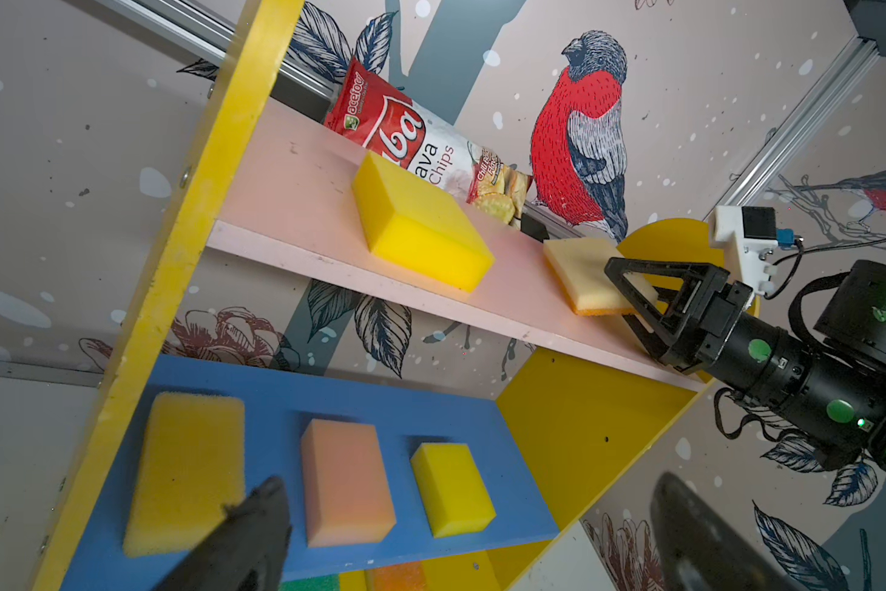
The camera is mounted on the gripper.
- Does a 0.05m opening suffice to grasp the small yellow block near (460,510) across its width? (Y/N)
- N.
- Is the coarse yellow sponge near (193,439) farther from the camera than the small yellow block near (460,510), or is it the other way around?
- The small yellow block.
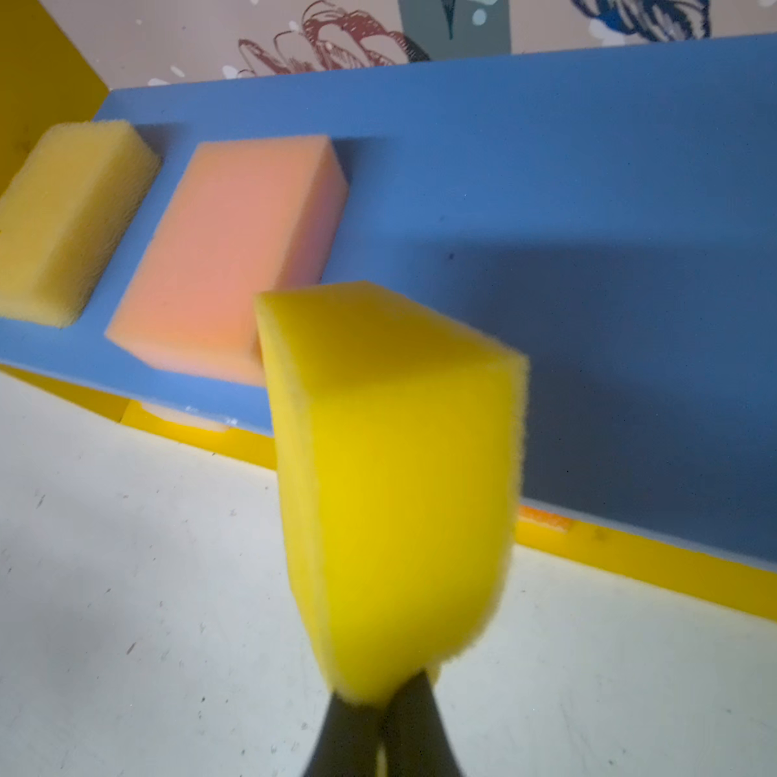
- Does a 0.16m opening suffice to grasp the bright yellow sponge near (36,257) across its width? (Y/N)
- Y.
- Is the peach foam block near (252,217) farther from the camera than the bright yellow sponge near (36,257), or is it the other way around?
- The bright yellow sponge.
